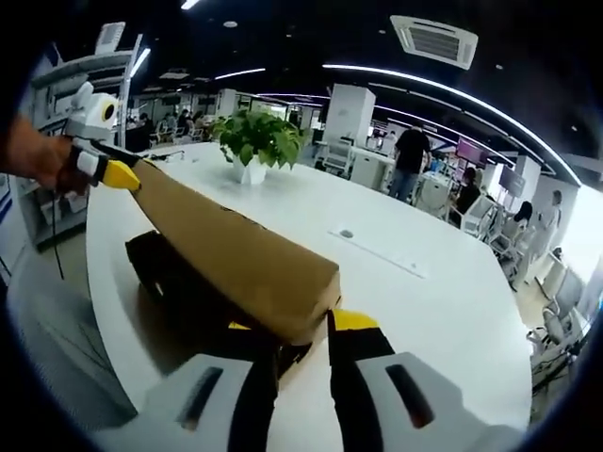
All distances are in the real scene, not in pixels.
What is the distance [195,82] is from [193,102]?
2.516 ft

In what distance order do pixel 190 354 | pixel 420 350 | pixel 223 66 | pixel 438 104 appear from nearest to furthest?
1. pixel 190 354
2. pixel 420 350
3. pixel 438 104
4. pixel 223 66

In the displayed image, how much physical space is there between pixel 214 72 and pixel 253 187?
6364 millimetres

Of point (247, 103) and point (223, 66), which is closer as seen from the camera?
point (223, 66)

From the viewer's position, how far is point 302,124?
573.6cm

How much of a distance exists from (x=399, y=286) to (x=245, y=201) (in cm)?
51.2

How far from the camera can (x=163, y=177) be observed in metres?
0.154

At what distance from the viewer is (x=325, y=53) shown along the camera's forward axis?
2.956 m

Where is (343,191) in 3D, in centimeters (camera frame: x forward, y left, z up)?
(91.0, -19.4, 14.5)

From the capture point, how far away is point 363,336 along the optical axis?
70 millimetres

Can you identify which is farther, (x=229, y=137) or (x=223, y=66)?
(x=223, y=66)

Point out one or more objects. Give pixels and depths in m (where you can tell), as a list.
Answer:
- table (415, 311): 0.323 m
- dark open shoe box (174, 278)
- lid (236, 254): 0.095 m
- plant (254, 141): 0.642 m

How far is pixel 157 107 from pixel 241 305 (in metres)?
7.462

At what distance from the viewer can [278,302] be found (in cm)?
8.0

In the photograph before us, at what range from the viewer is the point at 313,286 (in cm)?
8.3

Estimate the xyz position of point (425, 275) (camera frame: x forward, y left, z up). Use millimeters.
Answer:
(434, -322, -138)

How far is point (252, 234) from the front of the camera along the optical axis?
102 millimetres

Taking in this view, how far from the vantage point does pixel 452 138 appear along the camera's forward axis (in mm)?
4350
